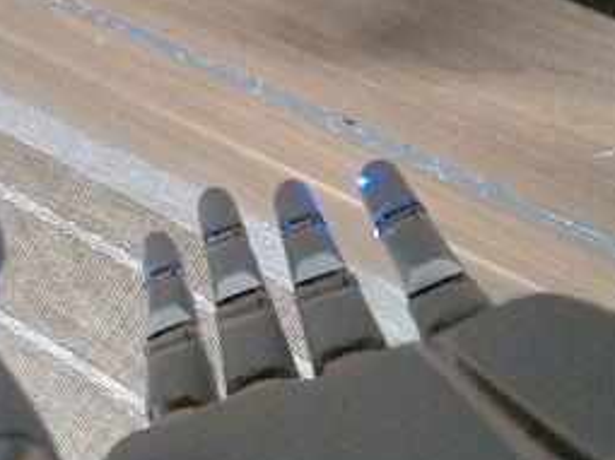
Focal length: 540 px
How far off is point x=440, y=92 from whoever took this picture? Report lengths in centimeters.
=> 23.9 cm
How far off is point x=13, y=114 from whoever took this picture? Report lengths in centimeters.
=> 53.6 cm
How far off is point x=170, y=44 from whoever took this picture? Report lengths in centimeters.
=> 28.6 cm
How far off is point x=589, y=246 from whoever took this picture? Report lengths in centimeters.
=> 31.8 cm
